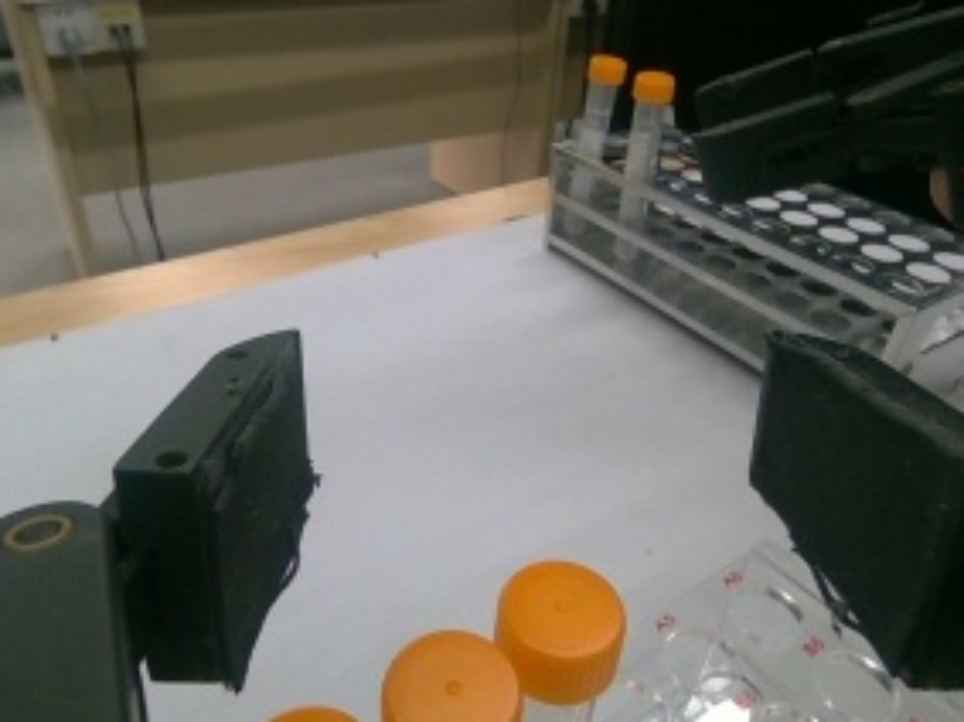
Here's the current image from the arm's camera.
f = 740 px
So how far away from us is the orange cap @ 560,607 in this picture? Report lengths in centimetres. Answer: 11.8 centimetres.
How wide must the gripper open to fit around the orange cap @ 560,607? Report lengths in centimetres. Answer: 2.0 centimetres.
